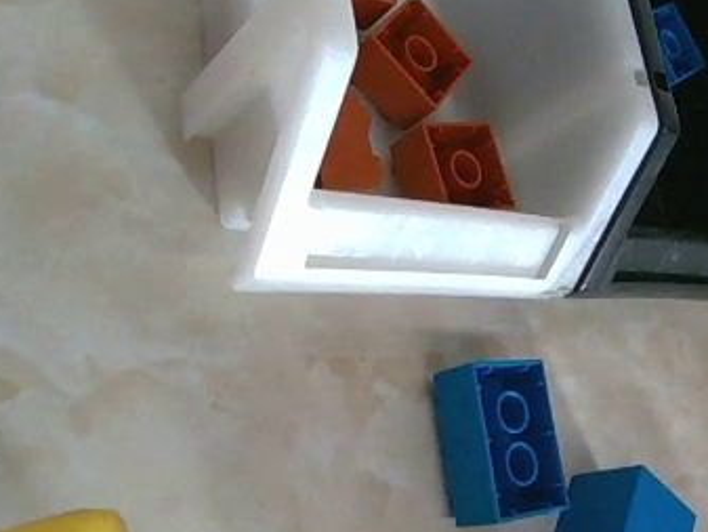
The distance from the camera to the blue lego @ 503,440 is 25.5 cm.
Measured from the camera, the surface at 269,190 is 19.7 cm away.
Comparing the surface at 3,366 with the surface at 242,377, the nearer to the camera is the surface at 3,366.
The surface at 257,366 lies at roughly 23.6 cm from the camera.
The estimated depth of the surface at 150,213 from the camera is 23.2 cm.
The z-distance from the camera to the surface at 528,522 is 27.3 cm.
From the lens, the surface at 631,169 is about 25.1 cm away.
